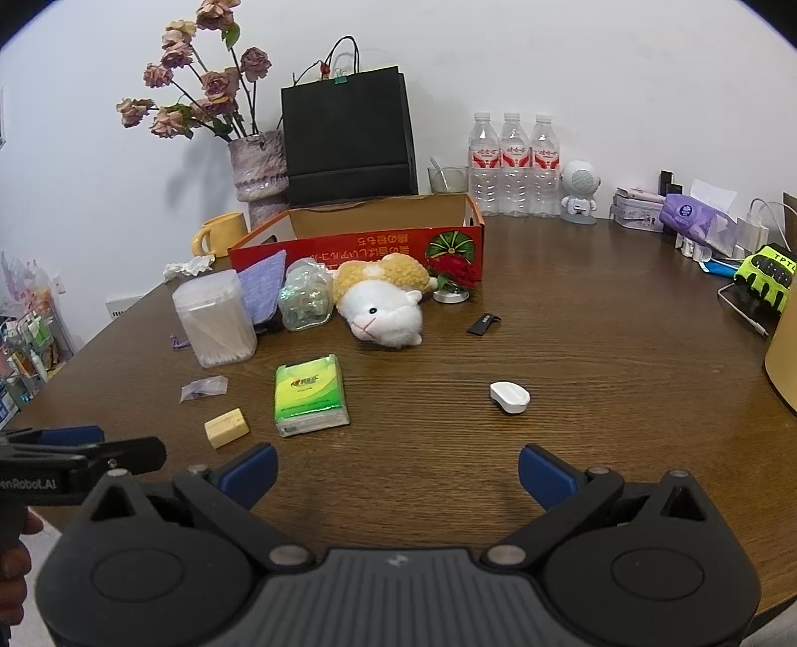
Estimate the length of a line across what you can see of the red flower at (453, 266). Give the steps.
Actual size ≈ 4.8 cm
Edges: (435, 257), (476, 278)
Apparent size = √((476 - 435)² + (278 - 257)²) = 46 px
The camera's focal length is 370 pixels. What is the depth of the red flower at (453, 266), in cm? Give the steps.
Depth = focal length × actual size / apparent size = 370 × 4.8 / 46 = 38.6 cm
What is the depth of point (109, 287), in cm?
107.3
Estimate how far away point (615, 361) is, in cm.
28.3
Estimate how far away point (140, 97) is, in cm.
65.3
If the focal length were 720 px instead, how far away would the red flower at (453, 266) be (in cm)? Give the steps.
Depth = focal length × actual size / apparent size = 720 × 4.8 / 46 = 75.1 cm
